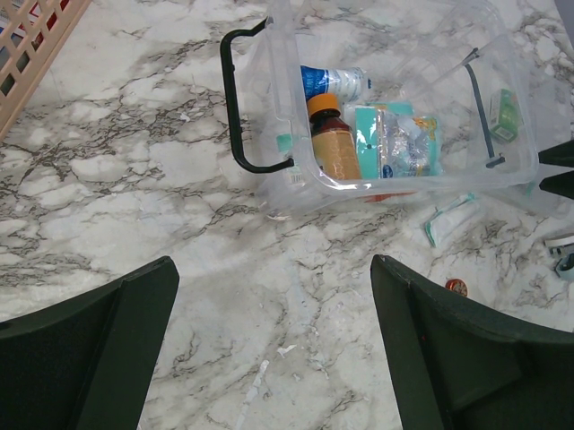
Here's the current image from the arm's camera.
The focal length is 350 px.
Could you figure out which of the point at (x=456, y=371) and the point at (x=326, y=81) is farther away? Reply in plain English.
Of the point at (x=456, y=371) and the point at (x=326, y=81), the one sitting further away is the point at (x=326, y=81).

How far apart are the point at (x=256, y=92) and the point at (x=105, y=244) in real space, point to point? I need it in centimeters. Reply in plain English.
The real-world distance between the point at (x=256, y=92) and the point at (x=105, y=244) is approximately 19.1 centimetres.

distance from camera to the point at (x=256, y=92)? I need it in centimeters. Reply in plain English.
The range from the camera to the point at (x=256, y=92) is 33.7 centimetres.

